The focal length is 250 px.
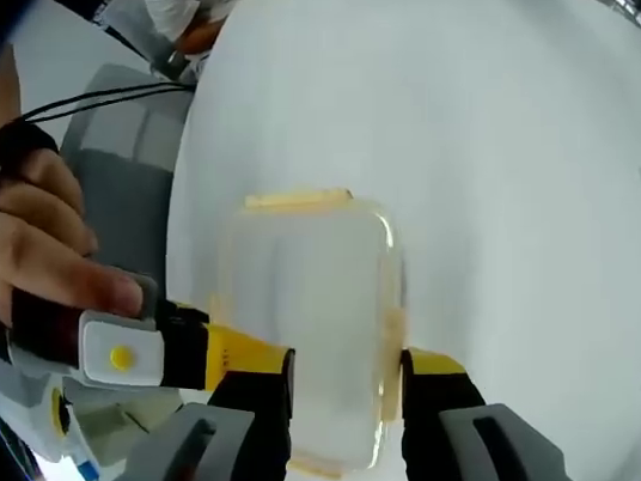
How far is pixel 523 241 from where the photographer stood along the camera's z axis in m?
0.150

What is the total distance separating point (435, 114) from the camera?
18.3 centimetres

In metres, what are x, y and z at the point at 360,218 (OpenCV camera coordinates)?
(0.031, -0.017, 0.198)

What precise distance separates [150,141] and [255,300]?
0.279 metres

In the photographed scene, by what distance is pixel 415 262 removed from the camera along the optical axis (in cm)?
18.0

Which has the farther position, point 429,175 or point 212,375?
point 429,175

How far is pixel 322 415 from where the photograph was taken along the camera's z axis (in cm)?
19.0

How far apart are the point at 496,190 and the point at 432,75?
125 mm

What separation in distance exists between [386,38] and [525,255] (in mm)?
257

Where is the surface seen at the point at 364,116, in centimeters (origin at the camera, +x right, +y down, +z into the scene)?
(3.7, -11.1, 20.5)

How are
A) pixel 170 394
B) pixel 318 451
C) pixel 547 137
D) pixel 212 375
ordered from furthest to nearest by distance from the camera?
1. pixel 170 394
2. pixel 318 451
3. pixel 547 137
4. pixel 212 375

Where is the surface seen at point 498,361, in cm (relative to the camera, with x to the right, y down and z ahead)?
(13.7, 9.7, 14.6)

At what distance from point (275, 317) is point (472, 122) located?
243 millimetres

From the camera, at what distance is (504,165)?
160mm

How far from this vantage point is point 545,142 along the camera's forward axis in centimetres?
14.4

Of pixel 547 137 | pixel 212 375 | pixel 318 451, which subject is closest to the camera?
pixel 212 375

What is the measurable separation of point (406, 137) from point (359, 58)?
11.3 cm

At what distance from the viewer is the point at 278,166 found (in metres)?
0.229

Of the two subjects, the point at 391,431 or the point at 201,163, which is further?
the point at 201,163

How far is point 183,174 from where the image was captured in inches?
11.08

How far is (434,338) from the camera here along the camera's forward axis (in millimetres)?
168

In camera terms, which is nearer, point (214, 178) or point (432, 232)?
point (432, 232)

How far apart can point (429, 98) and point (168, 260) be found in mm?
337
